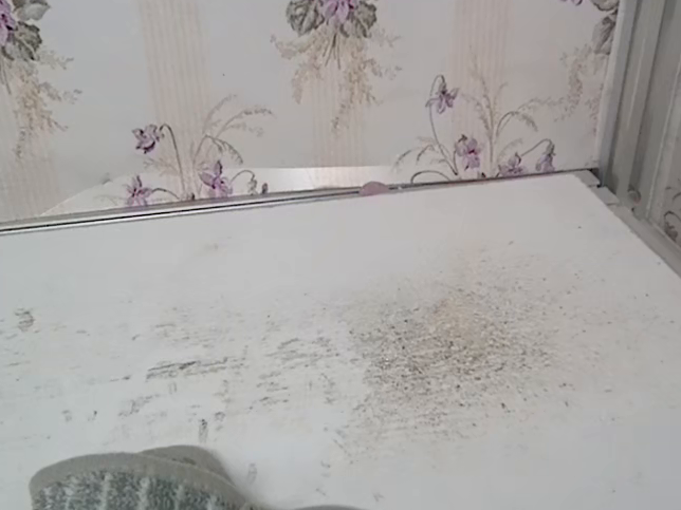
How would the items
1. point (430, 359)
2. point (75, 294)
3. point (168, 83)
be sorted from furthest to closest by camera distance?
point (168, 83) > point (75, 294) > point (430, 359)

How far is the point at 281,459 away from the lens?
0.29 m

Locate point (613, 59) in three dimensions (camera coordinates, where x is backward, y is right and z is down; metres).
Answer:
(-0.534, 0.203, -0.133)

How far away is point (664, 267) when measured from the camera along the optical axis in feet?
1.35

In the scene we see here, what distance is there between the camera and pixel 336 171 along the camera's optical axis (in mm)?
539

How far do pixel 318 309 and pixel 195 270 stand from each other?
3.38 inches

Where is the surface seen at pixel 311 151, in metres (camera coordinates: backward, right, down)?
(-0.530, -0.020, -0.069)

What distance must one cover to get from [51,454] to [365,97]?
0.32 meters

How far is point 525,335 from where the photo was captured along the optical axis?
0.36 meters

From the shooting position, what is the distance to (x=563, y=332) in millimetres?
362

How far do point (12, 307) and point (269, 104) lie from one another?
21.7 centimetres

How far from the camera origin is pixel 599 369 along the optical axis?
338 mm

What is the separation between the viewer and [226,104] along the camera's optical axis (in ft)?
1.67

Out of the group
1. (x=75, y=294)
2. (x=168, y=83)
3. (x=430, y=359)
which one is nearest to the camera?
(x=430, y=359)

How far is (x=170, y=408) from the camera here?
1.055ft

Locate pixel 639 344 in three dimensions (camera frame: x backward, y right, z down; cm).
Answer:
(-35.2, 15.0, 4.3)

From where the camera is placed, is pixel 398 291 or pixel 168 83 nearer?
pixel 398 291

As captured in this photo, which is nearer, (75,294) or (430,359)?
(430,359)

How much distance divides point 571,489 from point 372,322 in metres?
0.13

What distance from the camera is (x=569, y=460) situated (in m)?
0.29

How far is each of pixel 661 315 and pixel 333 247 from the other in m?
0.19

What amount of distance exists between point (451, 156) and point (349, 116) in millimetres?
85
